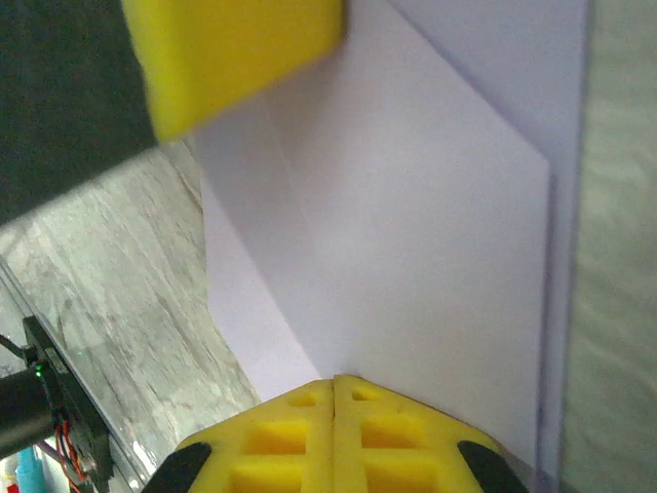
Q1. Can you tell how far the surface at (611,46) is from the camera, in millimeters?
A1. 48

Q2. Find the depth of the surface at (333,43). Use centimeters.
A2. 7.0

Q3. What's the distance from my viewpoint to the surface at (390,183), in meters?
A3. 0.074

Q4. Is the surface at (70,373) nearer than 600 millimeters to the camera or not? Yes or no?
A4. yes

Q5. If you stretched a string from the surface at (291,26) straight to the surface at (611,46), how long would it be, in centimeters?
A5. 4.4

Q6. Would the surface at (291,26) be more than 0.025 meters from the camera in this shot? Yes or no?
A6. yes

